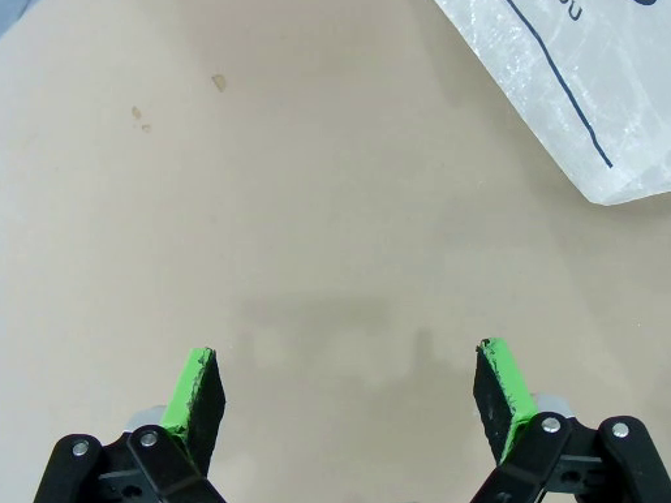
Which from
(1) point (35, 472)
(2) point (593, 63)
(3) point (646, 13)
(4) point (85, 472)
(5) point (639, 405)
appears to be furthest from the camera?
(1) point (35, 472)

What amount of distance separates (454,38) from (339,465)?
0.25 metres

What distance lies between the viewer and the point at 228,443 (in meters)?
0.25

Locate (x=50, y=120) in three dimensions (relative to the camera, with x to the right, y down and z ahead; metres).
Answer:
(-0.208, -0.093, 0.290)

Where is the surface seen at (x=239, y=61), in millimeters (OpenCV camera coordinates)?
(-60, -116, 270)

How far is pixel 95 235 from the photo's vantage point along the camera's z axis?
27.6 cm

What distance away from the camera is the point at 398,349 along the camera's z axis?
24.4 cm

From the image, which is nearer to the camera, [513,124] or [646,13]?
[646,13]

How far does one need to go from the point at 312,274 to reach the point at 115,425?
0.16 metres

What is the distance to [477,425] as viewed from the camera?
235 mm

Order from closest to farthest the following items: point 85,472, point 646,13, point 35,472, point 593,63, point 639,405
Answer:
point 85,472, point 646,13, point 593,63, point 639,405, point 35,472

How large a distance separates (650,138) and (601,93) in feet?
0.11

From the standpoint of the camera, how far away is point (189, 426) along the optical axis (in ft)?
0.35

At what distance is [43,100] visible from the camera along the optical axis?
29.3 centimetres

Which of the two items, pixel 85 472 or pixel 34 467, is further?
pixel 34 467

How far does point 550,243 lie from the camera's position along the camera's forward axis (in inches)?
9.25

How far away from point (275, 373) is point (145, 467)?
167 millimetres

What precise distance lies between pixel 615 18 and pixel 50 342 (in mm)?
367

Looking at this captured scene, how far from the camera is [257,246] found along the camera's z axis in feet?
0.85

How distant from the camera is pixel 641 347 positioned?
0.730 feet

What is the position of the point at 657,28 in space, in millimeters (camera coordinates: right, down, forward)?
(116, -81, 128)

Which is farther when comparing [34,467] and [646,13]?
[34,467]

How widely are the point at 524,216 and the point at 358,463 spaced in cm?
16.2
